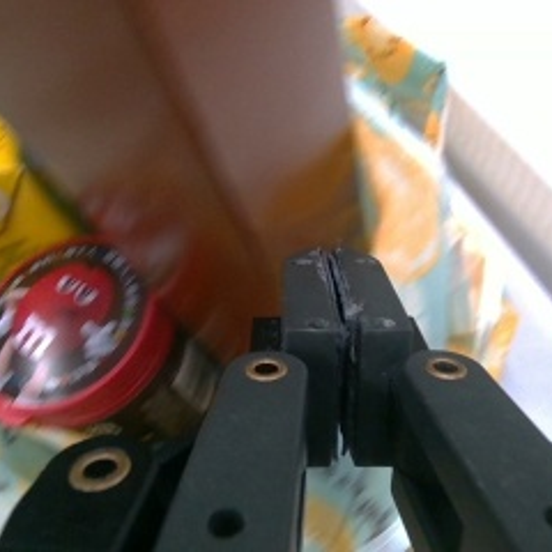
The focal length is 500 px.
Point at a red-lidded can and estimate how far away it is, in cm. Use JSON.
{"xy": [86, 362], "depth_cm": 15.2}
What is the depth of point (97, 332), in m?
0.16
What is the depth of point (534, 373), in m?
0.20
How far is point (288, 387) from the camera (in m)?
0.07
